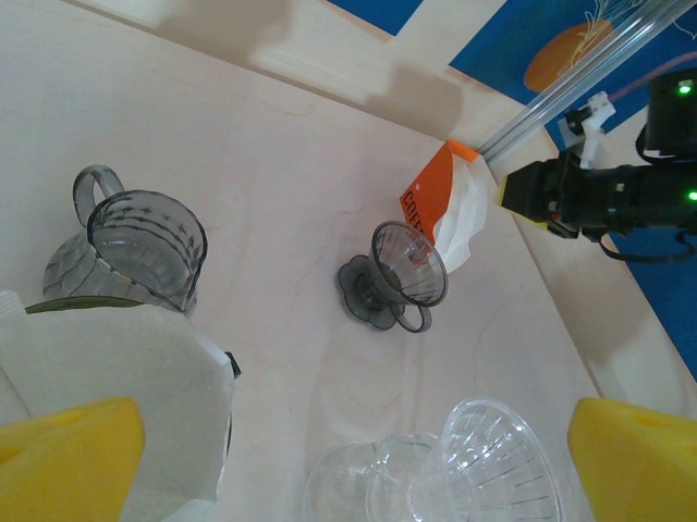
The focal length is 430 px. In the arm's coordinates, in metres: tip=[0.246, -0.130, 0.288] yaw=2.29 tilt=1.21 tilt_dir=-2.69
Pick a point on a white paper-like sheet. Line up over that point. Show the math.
White paper-like sheet: pixel (163, 375)
Going straight down, the gripper lands at: (199, 495)
Offset right in the image ≈ -0.021 m
Offset up in the image ≈ 0.049 m
Image right, in the arm's axes = (cos(yaw), sin(yaw)) = (cos(2.29), sin(2.29)) = (-0.659, 0.752)
Image up, in the arm's axes = (-sin(yaw), cos(yaw)) = (-0.752, -0.659)
Move = offset right * image right + offset up * image up = -0.021 * (-0.659, 0.752) + 0.049 * (-0.752, -0.659) = (-0.023, -0.048) m
Goal = tip + move = (0.246, -0.130) + (-0.023, -0.048) = (0.223, -0.178) m
Length of the move = sqrt((-0.023)^2 + (-0.048)^2) = 0.053 m
Already lined up (within 0.02 m)? 0.053 >= 0.02, so no
